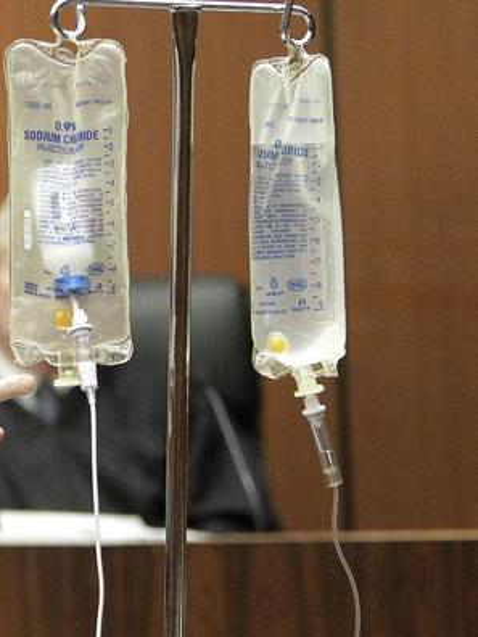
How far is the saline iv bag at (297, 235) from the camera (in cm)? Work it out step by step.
Endpoints: (297, 55), (297, 370)
Actual size ~ 28.0 cm
Apparent size = 370 - 55 = 315 px
Focal length ~ 5370 px
Depth = focal length * actual size / apparent size = 5370 * 28.0 / 315 = 477.3 cm
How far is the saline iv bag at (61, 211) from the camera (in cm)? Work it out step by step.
Endpoints: (61, 43), (67, 387)
Actual size ~ 30.2 cm
Apparent size = sqrt((67 - 61)**2 + (387 - 43)**2) = 344 px
Depth = focal length * actual size / apparent size = 5370 * 30.2 / 344 = 471.4 cm
